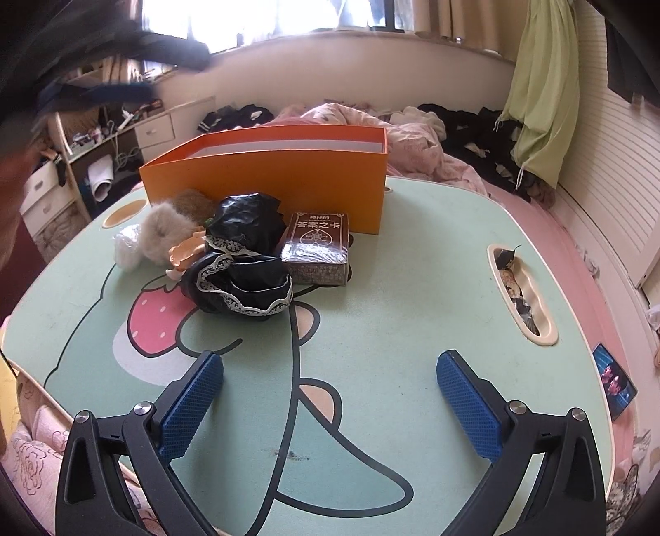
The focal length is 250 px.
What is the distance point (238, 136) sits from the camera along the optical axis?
0.30m

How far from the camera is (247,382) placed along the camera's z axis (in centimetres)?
12.6

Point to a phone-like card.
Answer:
[615,384]

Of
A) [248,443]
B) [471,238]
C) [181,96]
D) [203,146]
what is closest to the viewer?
[248,443]

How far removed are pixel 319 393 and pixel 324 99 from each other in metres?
1.46

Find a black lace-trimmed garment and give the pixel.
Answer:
(243, 268)

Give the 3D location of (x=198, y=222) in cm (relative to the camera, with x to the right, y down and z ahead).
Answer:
(-10.5, -4.6, 18.8)

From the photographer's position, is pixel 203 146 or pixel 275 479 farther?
pixel 203 146

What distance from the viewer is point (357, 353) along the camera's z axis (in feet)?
0.46

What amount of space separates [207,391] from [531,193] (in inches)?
46.34

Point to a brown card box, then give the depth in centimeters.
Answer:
(318, 248), 17.4 centimeters

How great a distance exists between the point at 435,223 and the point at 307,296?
0.521ft

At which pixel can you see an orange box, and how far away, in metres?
[289,182], 0.195 metres

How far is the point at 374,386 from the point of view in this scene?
4.89 inches

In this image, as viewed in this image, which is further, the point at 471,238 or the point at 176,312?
the point at 471,238

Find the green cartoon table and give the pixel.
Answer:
[392, 289]

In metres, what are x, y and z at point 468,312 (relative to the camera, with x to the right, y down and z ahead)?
(0.100, 0.024, 0.158)

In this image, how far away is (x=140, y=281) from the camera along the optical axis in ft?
0.60

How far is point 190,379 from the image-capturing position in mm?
87

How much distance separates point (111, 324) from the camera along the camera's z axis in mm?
147

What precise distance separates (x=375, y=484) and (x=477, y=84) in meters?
1.47

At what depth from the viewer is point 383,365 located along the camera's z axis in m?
0.13
